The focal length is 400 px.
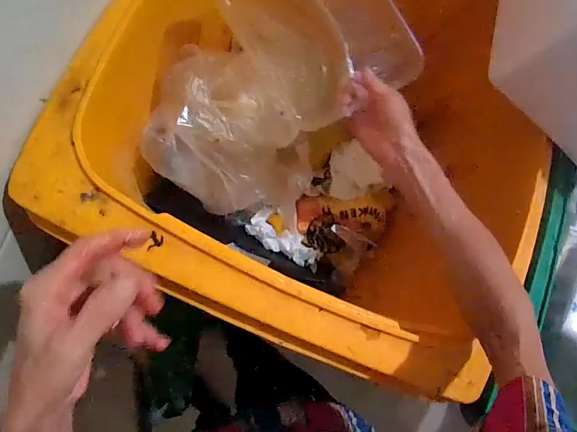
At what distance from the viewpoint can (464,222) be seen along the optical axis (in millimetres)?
371

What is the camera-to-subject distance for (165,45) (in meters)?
0.500

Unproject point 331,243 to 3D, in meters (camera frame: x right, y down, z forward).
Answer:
(0.092, 0.057, 0.831)

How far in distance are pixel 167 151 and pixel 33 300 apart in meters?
0.420

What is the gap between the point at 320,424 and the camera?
0.455 meters

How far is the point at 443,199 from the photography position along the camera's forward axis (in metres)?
0.385

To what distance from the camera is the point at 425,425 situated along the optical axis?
133.4 centimetres

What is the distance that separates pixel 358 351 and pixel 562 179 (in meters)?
0.389

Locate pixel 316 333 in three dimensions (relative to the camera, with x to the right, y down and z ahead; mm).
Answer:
(28, 111, 366)

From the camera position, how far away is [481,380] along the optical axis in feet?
1.316

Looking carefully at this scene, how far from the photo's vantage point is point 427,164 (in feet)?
1.312

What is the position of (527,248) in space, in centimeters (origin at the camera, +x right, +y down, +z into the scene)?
(30.7, 3.6, 43.6)

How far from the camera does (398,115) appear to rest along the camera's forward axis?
1.353 feet

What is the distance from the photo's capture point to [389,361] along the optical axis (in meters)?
0.380
